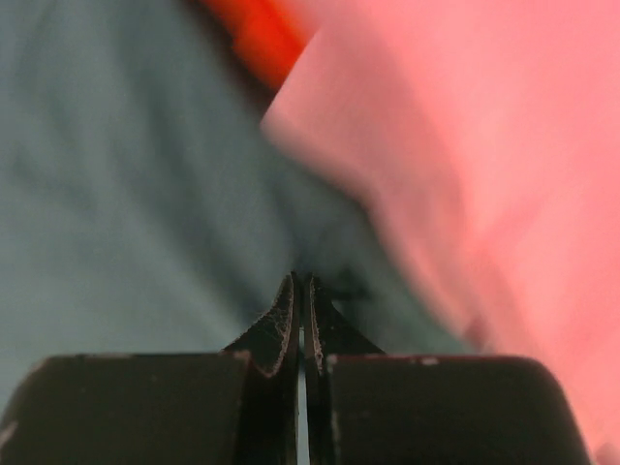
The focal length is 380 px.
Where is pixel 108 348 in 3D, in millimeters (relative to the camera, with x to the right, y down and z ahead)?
(-96, 55, 181)

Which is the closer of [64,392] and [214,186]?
[64,392]

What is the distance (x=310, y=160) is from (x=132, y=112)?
7.5cm

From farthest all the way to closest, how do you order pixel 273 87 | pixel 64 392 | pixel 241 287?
pixel 241 287
pixel 273 87
pixel 64 392

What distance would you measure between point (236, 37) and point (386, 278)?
0.347 feet

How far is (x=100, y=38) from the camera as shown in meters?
0.143

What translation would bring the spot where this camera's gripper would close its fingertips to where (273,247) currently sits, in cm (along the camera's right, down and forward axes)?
(-1.2, -1.5, 0.7)

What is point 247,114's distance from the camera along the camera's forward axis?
5.72 inches

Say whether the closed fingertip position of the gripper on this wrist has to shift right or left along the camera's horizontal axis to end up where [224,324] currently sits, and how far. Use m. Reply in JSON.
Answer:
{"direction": "left", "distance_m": 0.036}

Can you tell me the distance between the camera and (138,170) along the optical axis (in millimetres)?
156

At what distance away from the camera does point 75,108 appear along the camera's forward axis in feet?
0.497

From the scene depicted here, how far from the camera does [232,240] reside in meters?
0.159

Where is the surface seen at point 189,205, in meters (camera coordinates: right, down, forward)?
(-0.050, -0.012, 0.158)

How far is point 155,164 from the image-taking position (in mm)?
155

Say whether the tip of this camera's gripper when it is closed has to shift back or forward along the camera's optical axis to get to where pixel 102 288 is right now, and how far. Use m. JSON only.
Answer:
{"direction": "forward", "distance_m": 0.023}

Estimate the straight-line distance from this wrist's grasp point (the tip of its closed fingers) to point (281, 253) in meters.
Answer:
0.017

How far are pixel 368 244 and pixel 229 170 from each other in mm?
63

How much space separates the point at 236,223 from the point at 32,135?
0.093 metres

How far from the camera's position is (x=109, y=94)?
0.488 ft

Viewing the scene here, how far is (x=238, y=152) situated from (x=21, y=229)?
4.23 inches

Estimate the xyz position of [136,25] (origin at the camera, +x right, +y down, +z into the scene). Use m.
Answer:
(-0.065, -0.078, 0.141)

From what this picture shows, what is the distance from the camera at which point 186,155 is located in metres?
0.152

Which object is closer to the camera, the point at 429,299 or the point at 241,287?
the point at 429,299

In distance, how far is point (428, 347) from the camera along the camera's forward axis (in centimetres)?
15.3

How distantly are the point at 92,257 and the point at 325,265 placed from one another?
10.6cm

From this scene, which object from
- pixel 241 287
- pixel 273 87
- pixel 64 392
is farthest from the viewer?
pixel 241 287

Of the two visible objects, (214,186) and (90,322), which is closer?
(214,186)
